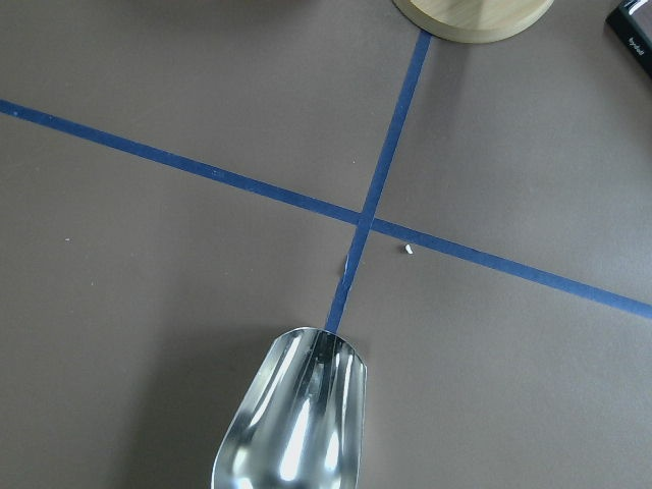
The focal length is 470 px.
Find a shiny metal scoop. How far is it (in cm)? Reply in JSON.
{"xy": [292, 437], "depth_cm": 32.4}
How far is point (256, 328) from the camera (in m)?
0.356
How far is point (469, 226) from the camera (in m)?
0.361
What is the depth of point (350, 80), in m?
0.368
